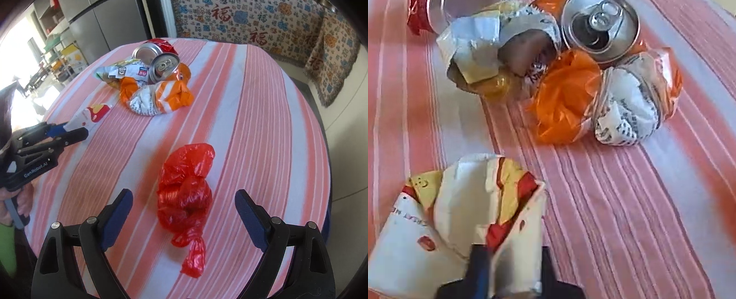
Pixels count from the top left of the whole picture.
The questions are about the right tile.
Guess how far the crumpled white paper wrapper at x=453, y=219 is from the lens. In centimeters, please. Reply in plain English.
Along the camera's viewing axis, the crumpled white paper wrapper at x=453, y=219 is 13.8 centimeters out.
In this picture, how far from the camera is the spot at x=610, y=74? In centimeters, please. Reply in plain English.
In this image, the depth of the spot at x=610, y=74 is roughly 18.1 centimeters.
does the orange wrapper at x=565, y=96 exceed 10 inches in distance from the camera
no
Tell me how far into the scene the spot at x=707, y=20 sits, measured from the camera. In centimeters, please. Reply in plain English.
In camera coordinates, the spot at x=707, y=20 has a depth of 28.2 centimeters.
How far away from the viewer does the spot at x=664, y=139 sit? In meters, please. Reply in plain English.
The camera is separated from the spot at x=664, y=139 by 0.199 meters.
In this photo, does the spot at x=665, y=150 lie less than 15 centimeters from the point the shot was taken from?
no
